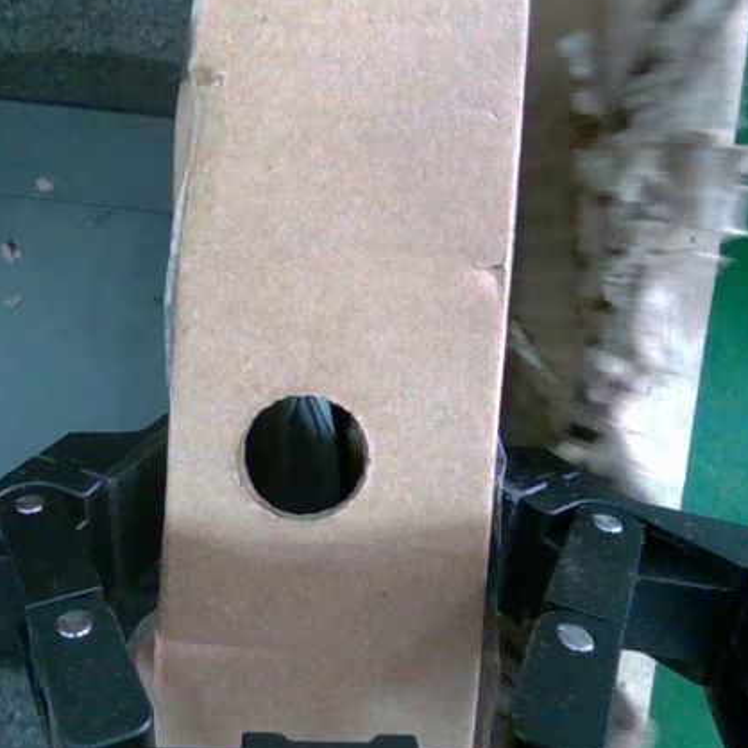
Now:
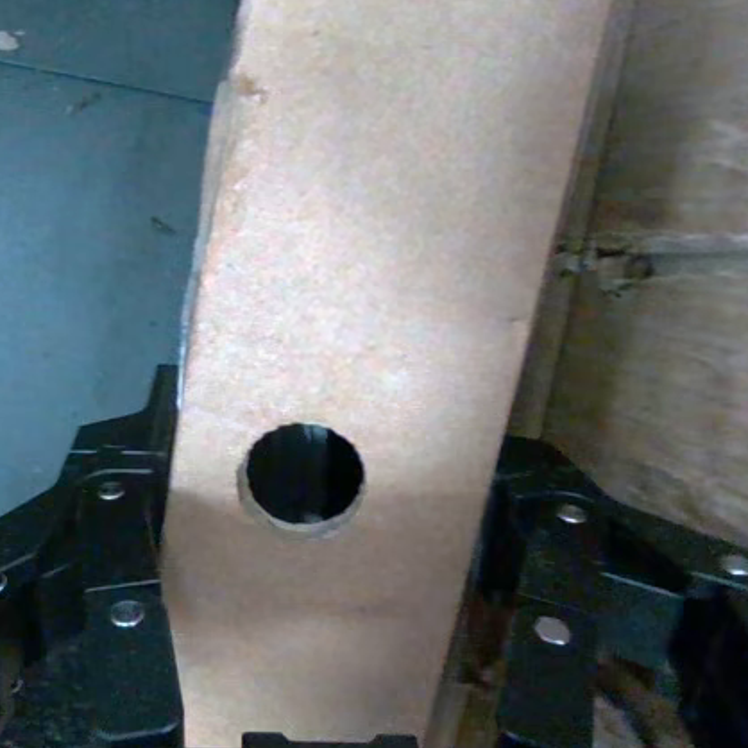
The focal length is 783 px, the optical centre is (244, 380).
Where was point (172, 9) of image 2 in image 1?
[157, 152]
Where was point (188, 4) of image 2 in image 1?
[168, 148]
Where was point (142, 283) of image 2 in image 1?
[149, 343]
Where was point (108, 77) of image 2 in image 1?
[116, 201]
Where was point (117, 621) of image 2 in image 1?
on the gripper
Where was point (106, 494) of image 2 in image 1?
on the gripper
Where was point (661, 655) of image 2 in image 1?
on the gripper
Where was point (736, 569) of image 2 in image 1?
on the gripper
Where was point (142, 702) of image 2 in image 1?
on the gripper
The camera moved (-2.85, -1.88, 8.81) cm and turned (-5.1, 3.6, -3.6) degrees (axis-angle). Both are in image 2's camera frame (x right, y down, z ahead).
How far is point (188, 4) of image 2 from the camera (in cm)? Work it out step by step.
In image 1: (168, 148)
Lens distortion: small
With the camera's turn undone = (168, 148) rotated by (5.1, -3.6, 3.6) degrees = (132, 62)
Disparity in y = 62 - 4 = 58 px
Pixels from centre = 62 - 380 = -318 px
Depth = (focal length · move down - pixels from centre · move ahead) / disparity = (783 · (-1.88) - (-318) · 8.81) / 58 = (-1472.04 - (-2801.58)) / 58 = 1329.54 / 58 = 22.9 cm
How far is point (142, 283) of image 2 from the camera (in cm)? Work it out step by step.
In image 1: (149, 343)
Lens distortion: small
With the camera's turn undone = (149, 343) rotated by (5.1, -3.6, 3.6) degrees = (102, 264)
Disparity in x = 102 - 142 = -40 px
Pixels from centre = 102 - 244 = -142 px
Depth = (focal length · move right - pixels from centre · move ahead) / disparity = (783 · (-2.85) - (-142) · 8.81) / (-40) = (-2231.55 - (-1251.02)) / (-40) = -980.53 / (-40) = 24.5 cm
